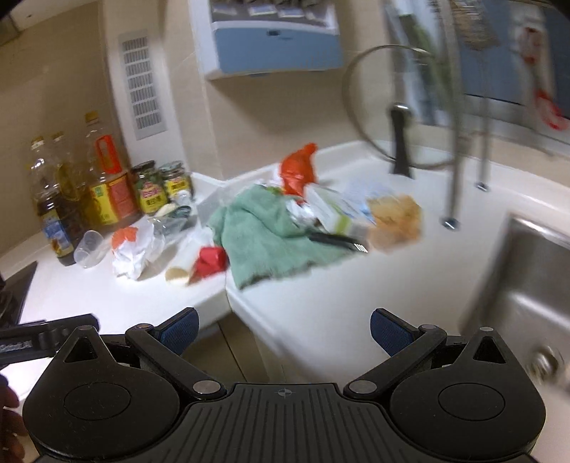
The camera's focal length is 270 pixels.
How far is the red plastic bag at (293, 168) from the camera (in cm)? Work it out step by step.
Physical size ≈ 6.0 cm
Opposite edges: (279, 168), (313, 170)
Size in the image = √((313 − 279)² + (170 − 168)²) = 34 px
Distance = focal length × physical size ÷ size in the image = 270 × 6.0 ÷ 34 = 47.6 cm
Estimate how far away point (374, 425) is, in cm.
4.2
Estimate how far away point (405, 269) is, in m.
0.296
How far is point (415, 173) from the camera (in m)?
0.579
